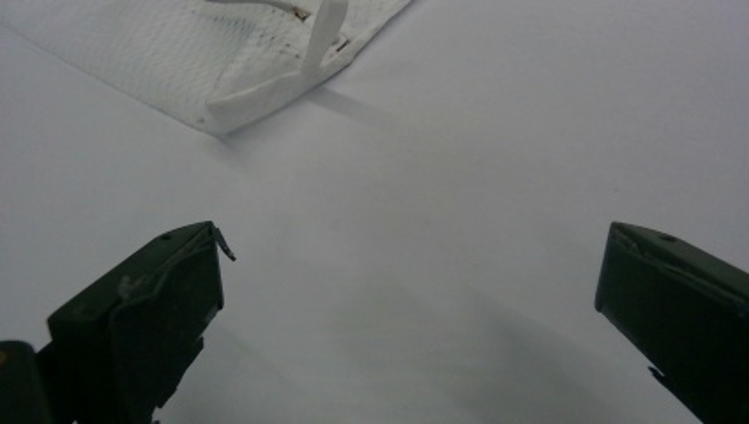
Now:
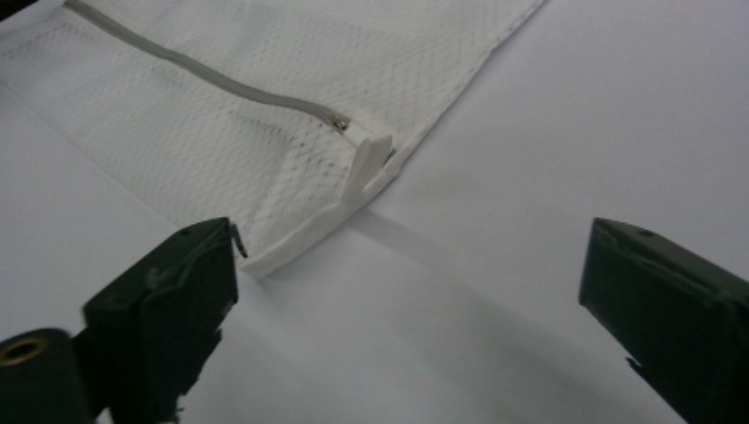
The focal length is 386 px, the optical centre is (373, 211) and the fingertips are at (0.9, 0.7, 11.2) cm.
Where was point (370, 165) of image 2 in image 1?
[328, 26]
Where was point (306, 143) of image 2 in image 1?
[269, 27]
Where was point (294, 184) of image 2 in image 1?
[257, 58]
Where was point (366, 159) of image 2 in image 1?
[325, 18]
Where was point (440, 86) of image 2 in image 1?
out of view
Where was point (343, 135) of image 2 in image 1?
[304, 22]
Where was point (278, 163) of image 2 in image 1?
[242, 45]
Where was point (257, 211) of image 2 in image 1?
[224, 72]
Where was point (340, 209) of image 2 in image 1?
[300, 78]
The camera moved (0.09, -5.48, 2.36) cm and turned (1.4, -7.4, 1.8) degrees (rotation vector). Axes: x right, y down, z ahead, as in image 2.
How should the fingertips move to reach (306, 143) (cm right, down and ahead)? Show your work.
In image 1: (269, 27)
Lens distortion: small
With the camera's turn undone = (269, 27) rotated by (-1.4, 7.4, -1.8) degrees = (316, 46)
Shift in y = 46 − 143 = -97 px
Pixels from centre = 46 − 211 = -165 px
Depth = (focal length × move down − pixels from centre × move ahead) / shift = (386 × (-5.48) − (-165) × 2.36) / (-97) = (-2115.28 − (-389.4)) / (-97) = -1725.88 / (-97) = 17.8 cm
Right of the camera = (x − centre x) × depth / focal length = (306 − 373) × 17.8 / 386 = -3.1 cm
Down from the camera = (y − centre y) × depth / focal length = (143 − 211) × 17.8 / 386 = -3.1 cm
From the fingertips = (right, down, depth) − fingertips = (-3.1, -3.1, 17.8) − (0.9, 0.7, 11.2) = (-4.0, -3.8, 6.6) cm
Is that point where the fingertips would close? no
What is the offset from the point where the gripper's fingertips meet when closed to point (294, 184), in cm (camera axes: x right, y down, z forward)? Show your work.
In image 1: (257, 58)
Lens distortion: small
With the camera's turn undone = (257, 58) rotated by (-1.4, 7.4, -1.8) degrees = (306, 76)
Shift in y = 76 − 184 = -108 px
Pixels from centre = 76 − 211 = -135 px
Depth = (focal length × move down − pixels from centre × move ahead) / shift = (386 × (-5.48) − (-135) × 2.36) / (-108) = (-2115.28 − (-318.6)) / (-108) = -1796.68 / (-108) = 16.6 cm
Right of the camera = (x − centre x) × depth / focal length = (294 − 373) × 16.6 / 386 = -3.4 cm
Down from the camera = (y − centre y) × depth / focal length = (184 − 211) × 16.6 / 386 = -1.2 cm
From the fingertips = (right, down, depth) − fingertips = (-3.4, -1.2, 16.6) − (0.9, 0.7, 11.2) = (-4.3, -1.9, 5.4) cm
Is that point where the fingertips would close? no
